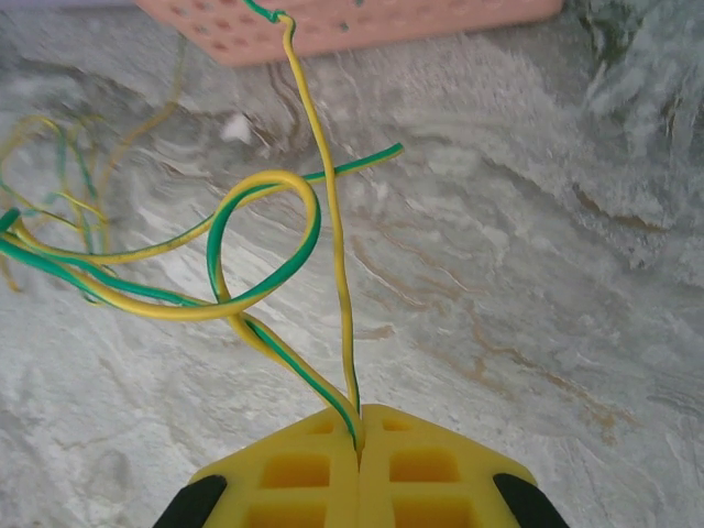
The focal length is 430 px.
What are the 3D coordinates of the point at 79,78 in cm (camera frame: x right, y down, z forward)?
(-20.9, -14.2, 32.5)

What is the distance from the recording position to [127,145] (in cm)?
29.3

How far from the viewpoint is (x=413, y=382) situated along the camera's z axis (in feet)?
0.646

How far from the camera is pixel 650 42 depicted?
18.4 cm

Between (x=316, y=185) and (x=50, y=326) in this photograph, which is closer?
(x=316, y=185)

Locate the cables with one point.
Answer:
(272, 177)

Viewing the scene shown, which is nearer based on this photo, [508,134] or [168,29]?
[508,134]

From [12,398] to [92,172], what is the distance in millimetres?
166

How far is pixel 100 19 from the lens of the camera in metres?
0.327

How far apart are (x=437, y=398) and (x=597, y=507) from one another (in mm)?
72

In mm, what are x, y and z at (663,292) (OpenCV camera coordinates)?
(122, 11, 167)

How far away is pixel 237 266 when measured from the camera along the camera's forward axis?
0.243m

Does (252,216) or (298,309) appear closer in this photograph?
(298,309)

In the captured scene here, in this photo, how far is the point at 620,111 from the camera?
184 millimetres

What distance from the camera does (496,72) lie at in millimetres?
207

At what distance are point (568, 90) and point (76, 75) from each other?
344mm

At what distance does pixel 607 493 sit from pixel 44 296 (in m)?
0.348

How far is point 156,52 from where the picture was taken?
0.298 m
